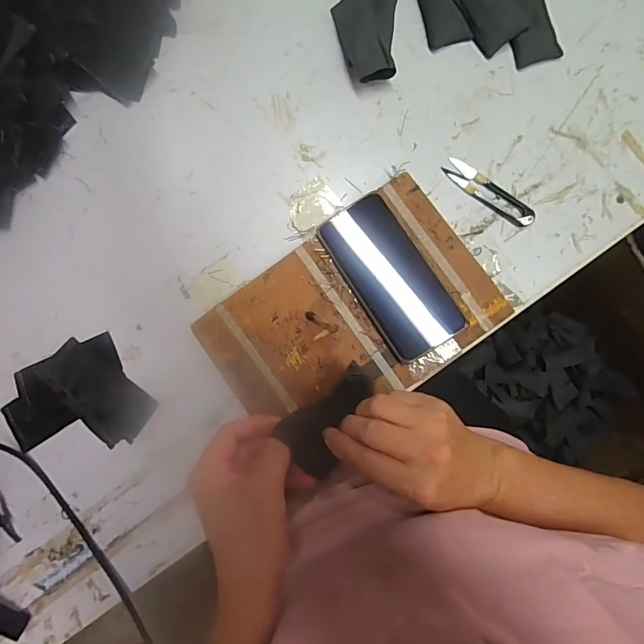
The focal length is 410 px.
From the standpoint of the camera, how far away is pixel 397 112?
0.423m

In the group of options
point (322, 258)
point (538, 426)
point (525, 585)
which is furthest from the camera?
point (538, 426)

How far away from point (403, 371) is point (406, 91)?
292 millimetres

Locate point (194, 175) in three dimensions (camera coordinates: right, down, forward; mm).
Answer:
(-141, -162, 431)

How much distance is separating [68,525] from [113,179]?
37.3 cm

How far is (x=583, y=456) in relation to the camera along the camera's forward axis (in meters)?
0.953

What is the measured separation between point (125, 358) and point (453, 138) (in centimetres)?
41.6

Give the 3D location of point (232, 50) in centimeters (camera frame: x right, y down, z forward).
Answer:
(-10.2, -30.6, 43.7)

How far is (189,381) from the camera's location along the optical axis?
0.427 metres

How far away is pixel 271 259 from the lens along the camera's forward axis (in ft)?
1.382

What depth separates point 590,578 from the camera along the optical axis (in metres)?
0.221

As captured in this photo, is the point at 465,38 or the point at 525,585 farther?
the point at 465,38

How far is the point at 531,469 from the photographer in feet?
0.987

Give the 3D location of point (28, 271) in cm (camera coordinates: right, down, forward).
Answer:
(-33.1, -5.8, 43.7)

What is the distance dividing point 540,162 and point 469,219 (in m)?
0.090

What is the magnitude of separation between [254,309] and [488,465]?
24.5 cm

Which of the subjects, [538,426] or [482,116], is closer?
[482,116]

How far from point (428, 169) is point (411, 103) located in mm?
74

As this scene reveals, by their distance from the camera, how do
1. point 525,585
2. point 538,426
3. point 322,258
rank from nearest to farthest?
1. point 525,585
2. point 322,258
3. point 538,426

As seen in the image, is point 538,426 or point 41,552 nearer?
point 41,552

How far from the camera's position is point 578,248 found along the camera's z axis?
412 mm

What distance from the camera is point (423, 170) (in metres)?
0.421

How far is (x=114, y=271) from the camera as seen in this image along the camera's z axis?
431 millimetres
